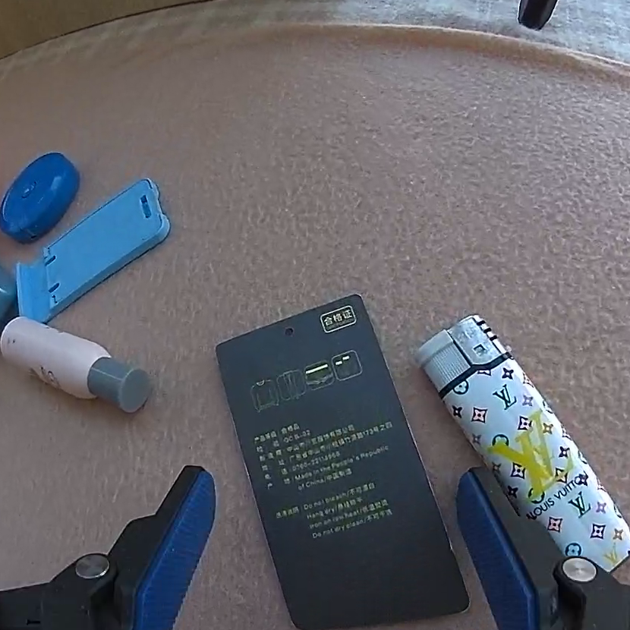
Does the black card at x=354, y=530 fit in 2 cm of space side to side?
no
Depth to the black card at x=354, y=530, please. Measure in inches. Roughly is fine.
approx. 5 in
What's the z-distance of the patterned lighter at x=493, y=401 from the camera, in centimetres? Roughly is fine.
approx. 12 cm
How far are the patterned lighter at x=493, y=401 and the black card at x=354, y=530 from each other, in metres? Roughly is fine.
approx. 0.05 m
